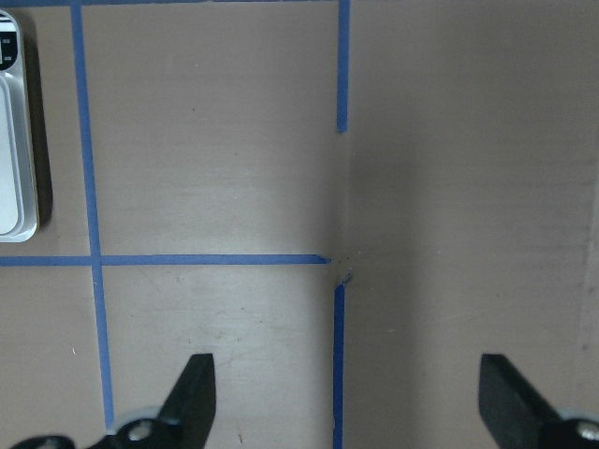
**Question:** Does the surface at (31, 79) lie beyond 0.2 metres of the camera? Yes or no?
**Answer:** Yes

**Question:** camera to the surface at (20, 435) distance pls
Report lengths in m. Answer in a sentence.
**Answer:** The camera is separated from the surface at (20, 435) by 0.465 metres.

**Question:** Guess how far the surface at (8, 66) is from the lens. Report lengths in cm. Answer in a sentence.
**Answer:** The range from the camera to the surface at (8, 66) is 37.3 centimetres.

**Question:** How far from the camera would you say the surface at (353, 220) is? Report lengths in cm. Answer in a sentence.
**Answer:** In camera coordinates, the surface at (353, 220) has a depth of 41.6 centimetres.

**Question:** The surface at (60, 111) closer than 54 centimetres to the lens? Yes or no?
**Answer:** Yes

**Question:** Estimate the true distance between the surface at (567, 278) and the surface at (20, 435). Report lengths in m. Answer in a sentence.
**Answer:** The surface at (567, 278) and the surface at (20, 435) sit about 0.588 metres from each other.

